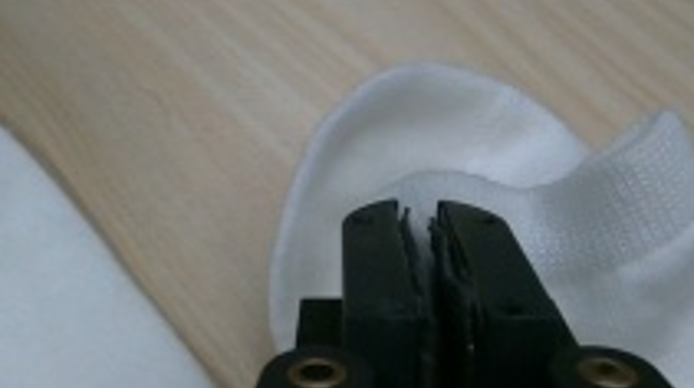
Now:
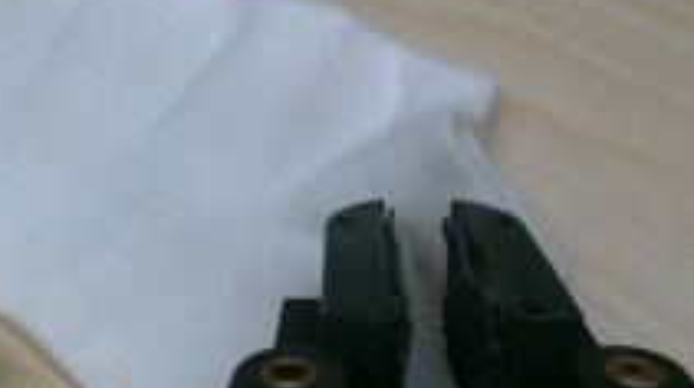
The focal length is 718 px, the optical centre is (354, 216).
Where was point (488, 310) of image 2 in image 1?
on the gripper
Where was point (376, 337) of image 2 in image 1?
on the gripper
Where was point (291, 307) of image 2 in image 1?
on the gripper
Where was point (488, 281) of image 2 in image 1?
on the gripper
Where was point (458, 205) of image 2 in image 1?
on the gripper
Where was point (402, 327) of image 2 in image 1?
on the gripper
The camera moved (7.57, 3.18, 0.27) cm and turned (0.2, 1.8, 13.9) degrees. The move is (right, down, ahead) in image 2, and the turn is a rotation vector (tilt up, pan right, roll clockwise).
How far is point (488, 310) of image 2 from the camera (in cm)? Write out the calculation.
In image 1: it moves with the camera, so can't triangulate
Depth ≈ 7.6 cm
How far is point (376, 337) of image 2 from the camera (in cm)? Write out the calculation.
In image 1: it moves with the camera, so can't triangulate
Depth ≈ 7.4 cm
